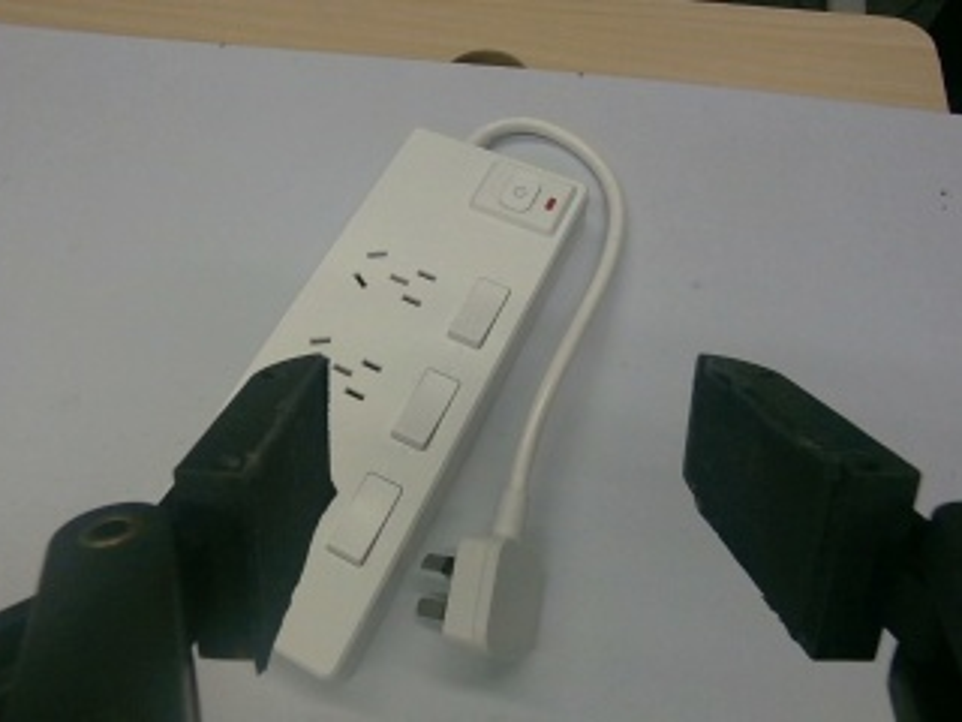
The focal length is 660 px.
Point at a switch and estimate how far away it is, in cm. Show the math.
Pixel: (434, 389)
Edges: (406, 443), (443, 374)
Size in the image = sqrt((443 - 406)^2 + (443 - 374)^2) = 78 px
True size: about 2.9 cm
Distance from the camera = focal length * true size / size in the image = 660 * 2.9 / 78 = 24.5 cm
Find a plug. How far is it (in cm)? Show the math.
Pixel: (485, 612)
Edges: (476, 649), (485, 538)
Size in the image = sqrt((485 - 476)^2 + (649 - 538)^2) = 111 px
True size: about 3.2 cm
Distance from the camera = focal length * true size / size in the image = 660 * 3.2 / 111 = 19.0 cm
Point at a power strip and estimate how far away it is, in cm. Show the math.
Pixel: (413, 305)
Edges: (270, 340), (466, 438)
Size in the image = sqrt((466 - 270)^2 + (438 - 340)^2) = 219 px
True size: about 8.5 cm
Distance from the camera = focal length * true size / size in the image = 660 * 8.5 / 219 = 25.6 cm
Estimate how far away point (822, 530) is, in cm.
7.1
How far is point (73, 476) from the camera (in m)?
0.26
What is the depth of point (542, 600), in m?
0.23
